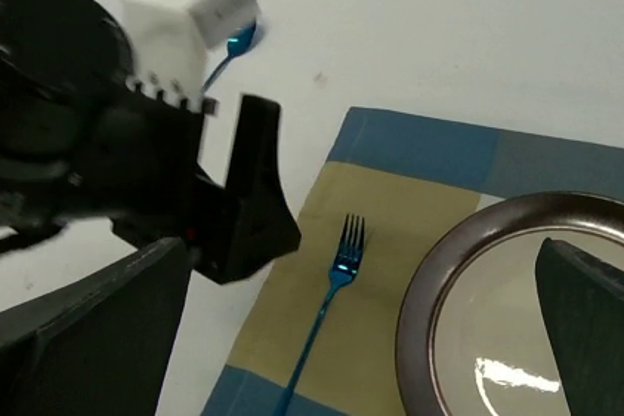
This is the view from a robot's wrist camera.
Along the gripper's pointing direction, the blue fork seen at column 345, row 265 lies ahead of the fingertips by 6.6 in.
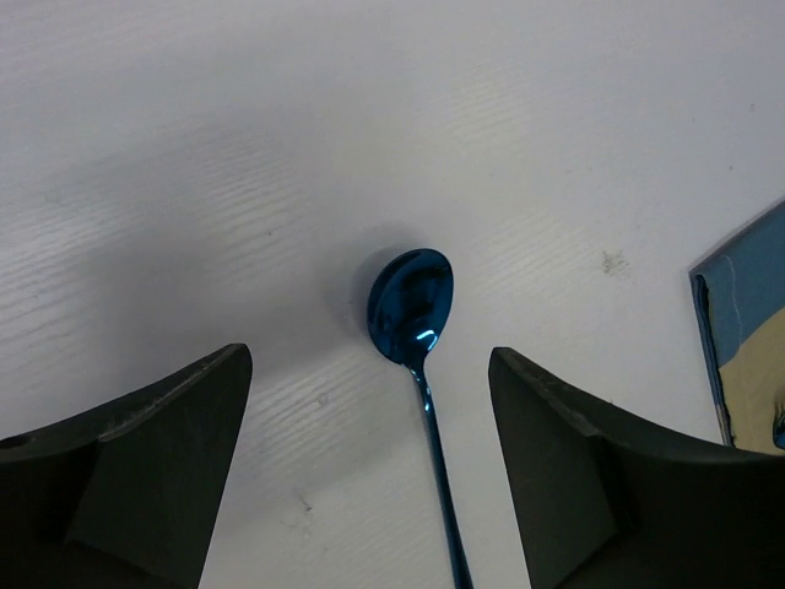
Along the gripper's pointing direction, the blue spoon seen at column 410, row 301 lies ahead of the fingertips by 1.3 in.
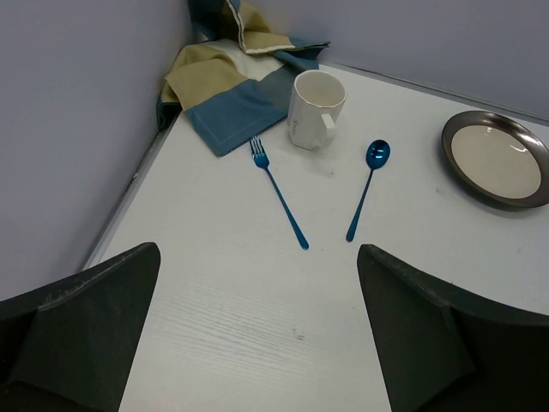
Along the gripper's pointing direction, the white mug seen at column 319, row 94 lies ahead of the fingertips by 15.8 in.
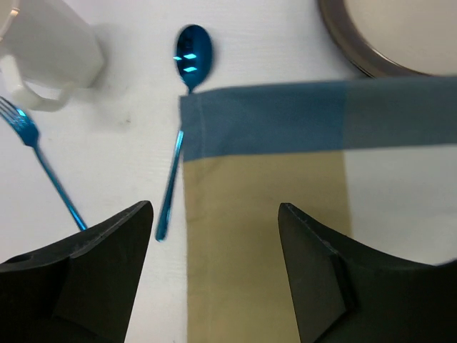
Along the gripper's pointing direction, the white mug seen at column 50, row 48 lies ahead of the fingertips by 5.2 in.
